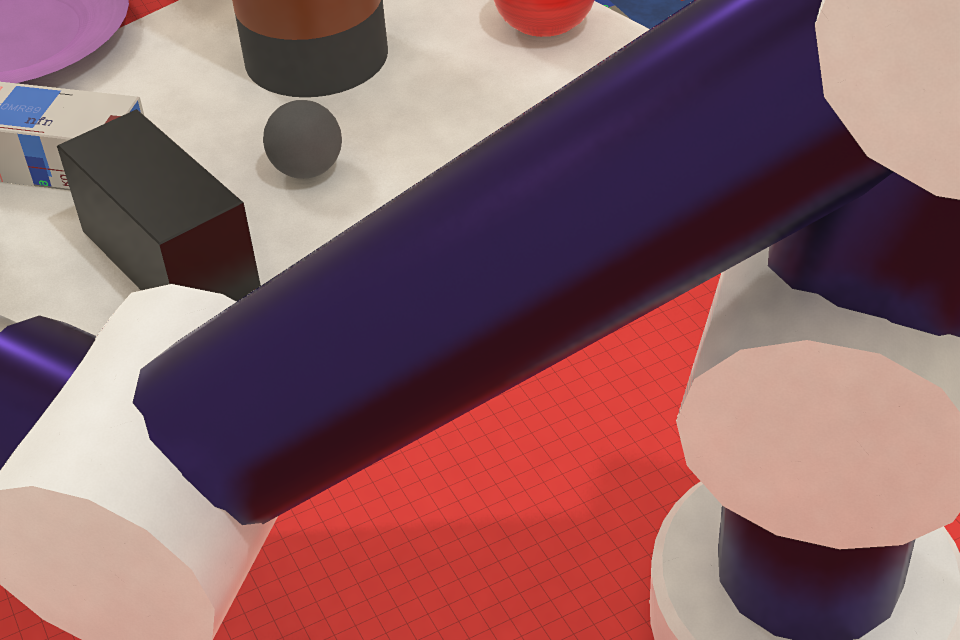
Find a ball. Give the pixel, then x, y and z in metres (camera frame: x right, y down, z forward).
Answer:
[302,139], at (-0.094, -0.096, 0.792)

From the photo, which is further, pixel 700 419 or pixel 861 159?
pixel 700 419

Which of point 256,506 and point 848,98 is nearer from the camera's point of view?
point 848,98

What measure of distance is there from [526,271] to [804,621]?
0.20 meters

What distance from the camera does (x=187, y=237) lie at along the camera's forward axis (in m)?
0.71

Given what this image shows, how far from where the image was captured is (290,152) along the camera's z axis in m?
0.79

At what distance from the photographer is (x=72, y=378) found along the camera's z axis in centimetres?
52.5

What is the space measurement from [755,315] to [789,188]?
0.207ft

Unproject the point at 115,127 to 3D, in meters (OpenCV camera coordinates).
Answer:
(-0.188, -0.099, 0.766)

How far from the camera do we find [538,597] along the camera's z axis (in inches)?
24.13

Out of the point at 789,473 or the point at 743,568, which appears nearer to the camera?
the point at 789,473

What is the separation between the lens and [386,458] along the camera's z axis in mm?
672

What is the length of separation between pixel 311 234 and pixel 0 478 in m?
0.32

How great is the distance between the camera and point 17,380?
20.90 inches

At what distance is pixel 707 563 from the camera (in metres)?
0.58

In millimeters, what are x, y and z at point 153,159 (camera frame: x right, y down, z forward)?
(-163, -80, 745)

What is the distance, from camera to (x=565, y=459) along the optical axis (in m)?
0.67

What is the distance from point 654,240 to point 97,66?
0.59 m
